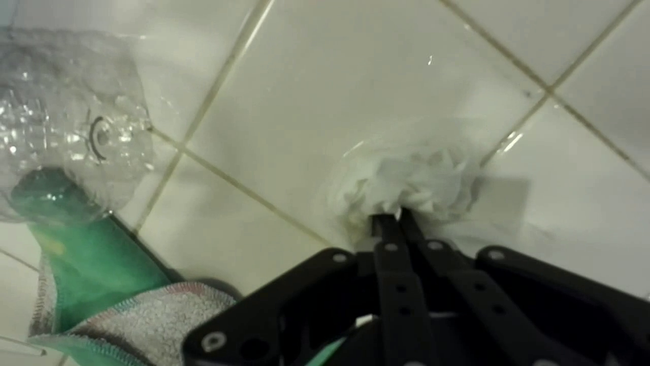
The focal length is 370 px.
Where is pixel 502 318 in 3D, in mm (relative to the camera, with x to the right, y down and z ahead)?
(40, 31, 86)

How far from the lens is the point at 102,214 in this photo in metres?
0.181

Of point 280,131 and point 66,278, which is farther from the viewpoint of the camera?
point 66,278

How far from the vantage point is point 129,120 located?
0.540ft

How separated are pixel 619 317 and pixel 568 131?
0.086m

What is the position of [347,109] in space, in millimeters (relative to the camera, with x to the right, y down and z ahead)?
(8, -32, 155)

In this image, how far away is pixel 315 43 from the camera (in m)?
0.146

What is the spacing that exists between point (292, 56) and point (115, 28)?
7.3 centimetres

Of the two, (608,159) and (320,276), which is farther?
(608,159)

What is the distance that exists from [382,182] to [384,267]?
5.0 cm

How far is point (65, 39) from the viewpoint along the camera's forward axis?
15.4 cm

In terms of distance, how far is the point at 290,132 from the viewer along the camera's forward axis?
161mm

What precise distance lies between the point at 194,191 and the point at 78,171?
0.056 metres

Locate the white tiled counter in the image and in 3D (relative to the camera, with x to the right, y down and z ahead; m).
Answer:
(315, 102), at (-0.005, -0.035, 0.155)

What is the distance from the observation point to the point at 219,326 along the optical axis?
90 mm

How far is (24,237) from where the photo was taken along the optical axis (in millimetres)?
195

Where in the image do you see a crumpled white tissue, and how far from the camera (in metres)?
[414, 178], 0.154 metres

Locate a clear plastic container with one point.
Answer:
(82, 117)

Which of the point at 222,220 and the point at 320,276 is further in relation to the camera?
the point at 222,220

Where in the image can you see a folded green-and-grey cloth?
[102, 275]

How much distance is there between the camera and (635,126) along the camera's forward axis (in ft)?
0.492
